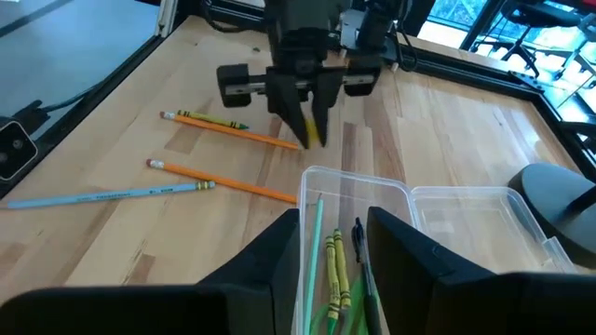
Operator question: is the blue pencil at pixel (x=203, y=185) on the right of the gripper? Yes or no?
No.
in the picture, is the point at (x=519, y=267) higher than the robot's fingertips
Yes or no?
No.
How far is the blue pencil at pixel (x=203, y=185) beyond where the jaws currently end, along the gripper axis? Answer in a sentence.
The gripper's remaining advance to be level with the blue pencil at pixel (x=203, y=185) is 0.199 m.
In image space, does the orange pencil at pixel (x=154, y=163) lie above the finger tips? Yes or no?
Yes.
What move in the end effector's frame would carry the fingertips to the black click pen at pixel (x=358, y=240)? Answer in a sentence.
The hand-frame displacement from the fingertips to the black click pen at pixel (x=358, y=240) is 0.046 m to the right, 0.126 m down and 0.174 m forward.
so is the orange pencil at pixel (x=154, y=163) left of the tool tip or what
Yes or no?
Yes.
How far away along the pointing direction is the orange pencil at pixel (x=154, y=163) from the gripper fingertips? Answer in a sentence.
The along-axis distance from the fingertips to the orange pencil at pixel (x=154, y=163) works out to 0.212 m.
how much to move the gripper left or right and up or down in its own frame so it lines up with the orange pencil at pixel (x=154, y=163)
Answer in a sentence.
The sideways and vertical offset from the gripper's axis to the orange pencil at pixel (x=154, y=163) is 0.174 m to the left and 0.054 m down.
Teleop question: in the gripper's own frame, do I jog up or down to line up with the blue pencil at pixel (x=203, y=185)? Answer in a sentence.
To aim directly at the blue pencil at pixel (x=203, y=185), the end effector must shift, in its own frame, down.
